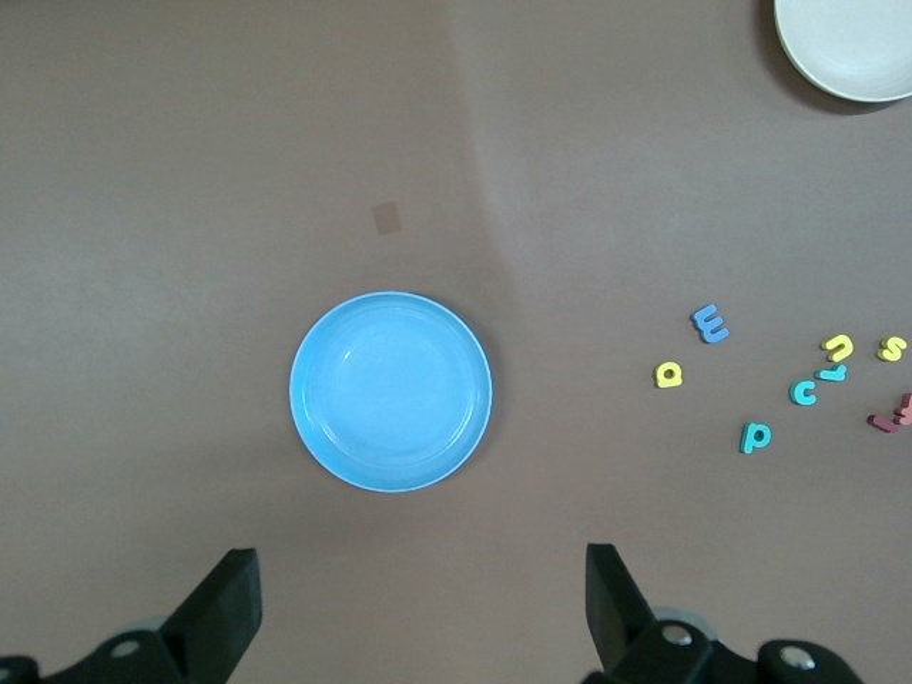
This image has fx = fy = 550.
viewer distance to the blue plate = 559 mm
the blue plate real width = 198 mm
